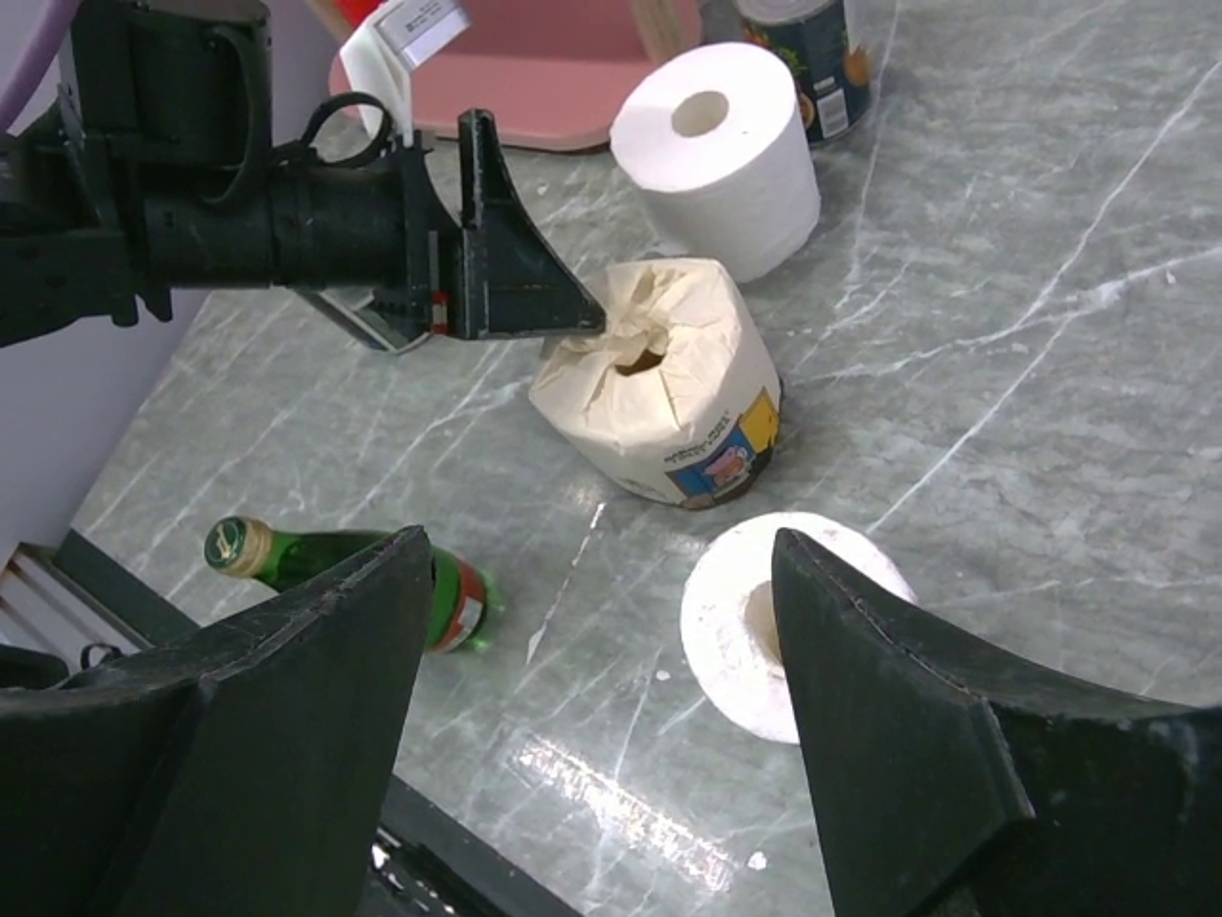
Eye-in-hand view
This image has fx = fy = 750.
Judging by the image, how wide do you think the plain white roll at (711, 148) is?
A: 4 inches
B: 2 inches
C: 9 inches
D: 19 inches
A: 4 inches

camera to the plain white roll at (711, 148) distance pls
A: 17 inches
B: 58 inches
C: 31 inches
A: 17 inches

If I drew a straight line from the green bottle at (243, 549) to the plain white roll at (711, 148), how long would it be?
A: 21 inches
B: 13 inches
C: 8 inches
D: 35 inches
B: 13 inches

